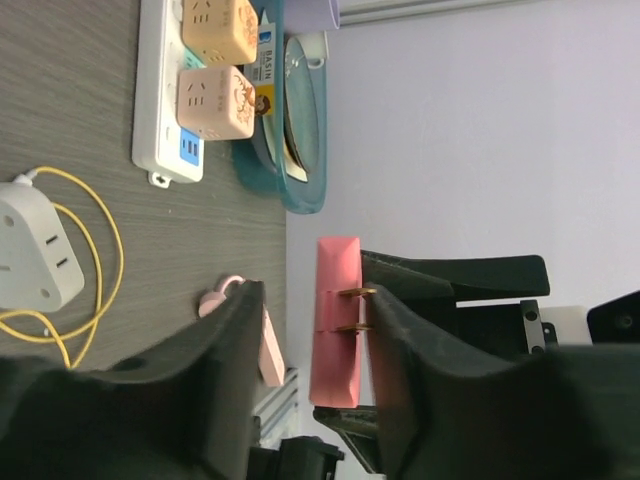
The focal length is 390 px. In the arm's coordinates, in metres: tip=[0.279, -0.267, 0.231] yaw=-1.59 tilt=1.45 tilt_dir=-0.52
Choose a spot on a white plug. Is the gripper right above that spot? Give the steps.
White plug: pixel (41, 272)
Spot straight below the gripper: (312, 290)
Error right in the picture ≈ 0.003 m
Error up in the picture ≈ 0.010 m
Picture right, in the arm's axes = (cos(yaw), sin(yaw)) = (cos(-1.59), sin(-1.59)) = (-0.019, -1.000)
Picture up, in the arm's axes = (-sin(yaw), cos(yaw)) = (1.000, -0.019)
Move = error right × picture right + error up × picture up = 0.003 × (-0.019, -1.000) + 0.010 × (1.000, -0.019) = (0.010, -0.003) m
Target = tip + move = (0.279, -0.267) + (0.010, -0.003) = (0.289, -0.270) m
Distance to move = √(0.010² + (-0.003)²) = 0.010 m
Lined up (within 0.02 m)? 0.010 < 0.02, so yes
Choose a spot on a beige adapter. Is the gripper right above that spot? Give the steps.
Beige adapter: pixel (218, 29)
Spot straight below the gripper: (312, 290)
Error right in the picture ≈ 0.151 m (measured in the arm's xy plane; from this camera angle, the point appears left of the landing spot)
Error up in the picture ≈ 0.258 m
Picture right, in the arm's axes = (cos(yaw), sin(yaw)) = (cos(-1.59), sin(-1.59)) = (-0.019, -1.000)
Picture up, in the arm's axes = (-sin(yaw), cos(yaw)) = (1.000, -0.019)
Move = error right × picture right + error up × picture up = 0.151 × (-0.019, -1.000) + 0.258 × (1.000, -0.019) = (0.255, -0.156) m
Target = tip + move = (0.279, -0.267) + (0.255, -0.156) = (0.534, -0.423) m
Distance to move = √(0.255² + (-0.156)²) = 0.299 m
Lined up (within 0.02 m)? 0.299 ≥ 0.02, so no
